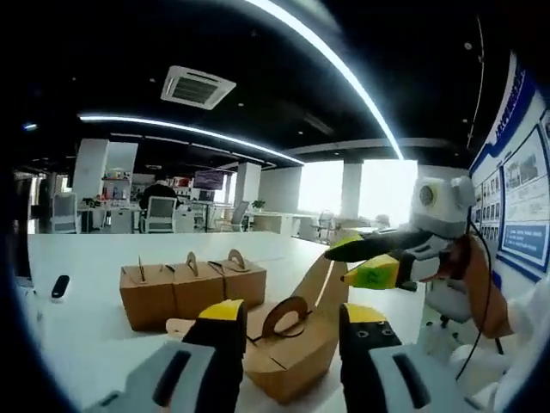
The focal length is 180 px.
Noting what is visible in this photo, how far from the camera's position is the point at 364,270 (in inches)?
5.27

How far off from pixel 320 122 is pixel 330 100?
0.84m

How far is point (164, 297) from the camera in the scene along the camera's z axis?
220mm

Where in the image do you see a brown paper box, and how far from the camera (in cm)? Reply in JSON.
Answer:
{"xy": [292, 348], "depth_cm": 14.5}

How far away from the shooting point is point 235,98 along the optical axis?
239.7 cm

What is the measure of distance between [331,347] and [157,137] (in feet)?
17.33

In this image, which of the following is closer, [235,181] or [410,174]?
[410,174]

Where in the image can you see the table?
[77, 335]

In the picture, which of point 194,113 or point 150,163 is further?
point 150,163

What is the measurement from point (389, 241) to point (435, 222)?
63 millimetres

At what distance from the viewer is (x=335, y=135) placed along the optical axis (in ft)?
12.19

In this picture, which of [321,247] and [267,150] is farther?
[267,150]

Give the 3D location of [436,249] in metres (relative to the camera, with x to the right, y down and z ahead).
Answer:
(0.152, 0.028, 0.138)

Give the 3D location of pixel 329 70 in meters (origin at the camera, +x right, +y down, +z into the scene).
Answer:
(0.522, -1.903, 1.672)

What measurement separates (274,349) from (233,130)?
4338 mm

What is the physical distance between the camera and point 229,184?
19.160ft

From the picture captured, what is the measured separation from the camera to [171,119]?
2.65 meters

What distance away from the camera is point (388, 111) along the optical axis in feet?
7.47

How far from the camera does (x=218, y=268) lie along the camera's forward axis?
0.33m
